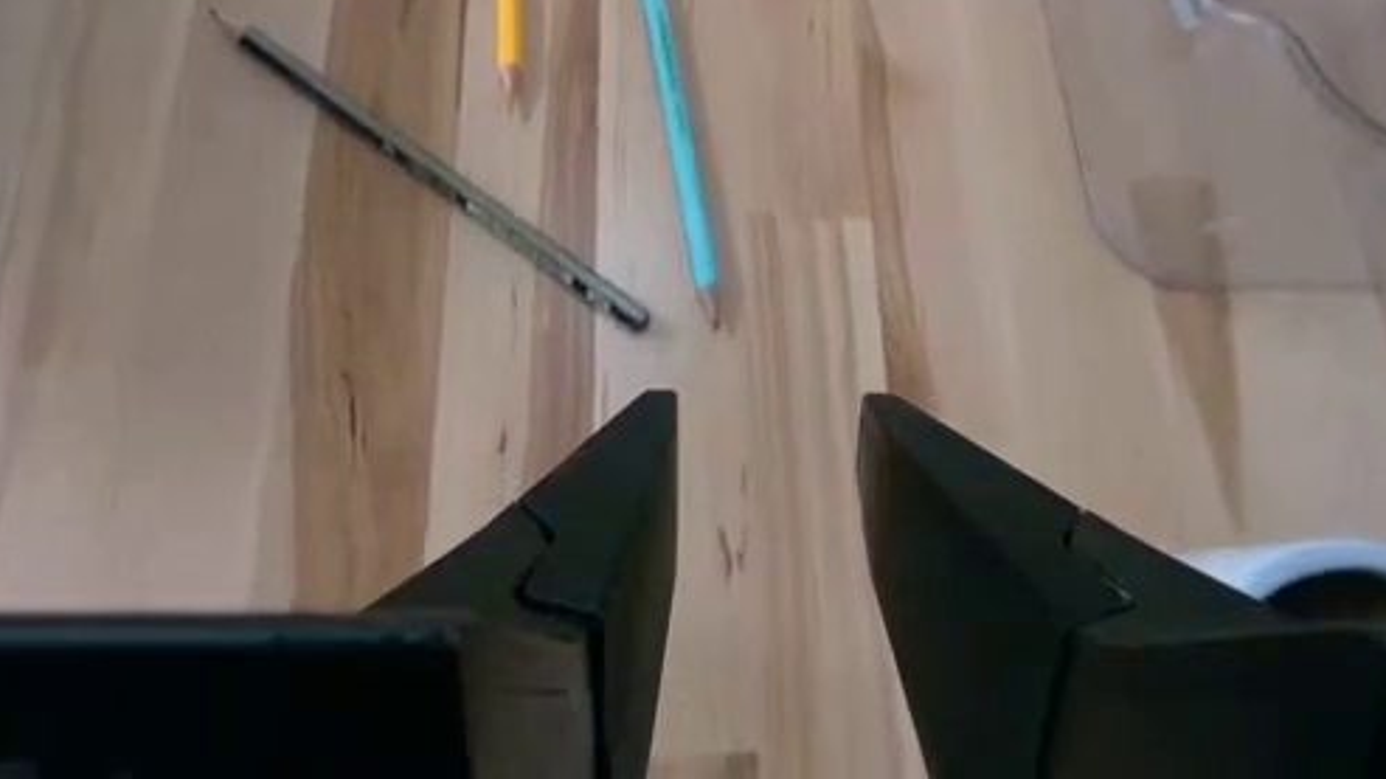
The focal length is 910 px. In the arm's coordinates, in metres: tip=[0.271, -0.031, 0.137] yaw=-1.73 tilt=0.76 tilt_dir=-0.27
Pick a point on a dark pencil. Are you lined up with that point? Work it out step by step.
Dark pencil: at (555, 260)
Spot straight below the gripper: (680, 570)
Error right in the picture ≈ -0.040 m
Error up in the picture ≈ 0.089 m
Picture right, in the arm's axes = (cos(yaw), sin(yaw)) = (cos(-1.73), sin(-1.73)) = (-0.159, -0.987)
Picture up, in the arm's axes = (-sin(yaw), cos(yaw)) = (0.987, -0.159)
Move = error right · picture right + error up · picture up = -0.040 · (-0.159, -0.987) + 0.089 · (0.987, -0.159) = (0.094, 0.025) m
Target = tip + move = (0.271, -0.031) + (0.094, 0.025) = (0.365, -0.006) m
Distance to move = √(0.094² + 0.025²) = 0.097 m
Lined up (within 0.02 m)? 0.097 ≥ 0.02, so no
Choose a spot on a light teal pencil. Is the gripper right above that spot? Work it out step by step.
Light teal pencil: at (673, 91)
Spot straight below the gripper: (680, 570)
Error right in the picture ≈ -0.005 m
Error up in the picture ≈ 0.150 m
Picture right, in the arm's axes = (cos(yaw), sin(yaw)) = (cos(-1.73), sin(-1.73)) = (-0.159, -0.987)
Picture up, in the arm's axes = (-sin(yaw), cos(yaw)) = (0.987, -0.159)
Move = error right · picture right + error up · picture up = -0.005 · (-0.159, -0.987) + 0.150 · (0.987, -0.159) = (0.149, -0.019) m
Target = tip + move = (0.271, -0.031) + (0.149, -0.019) = (0.420, -0.050) m
Distance to move = √(0.149² + (-0.019)²) = 0.150 m
Lined up (within 0.02 m)? 0.150 ≥ 0.02, so no
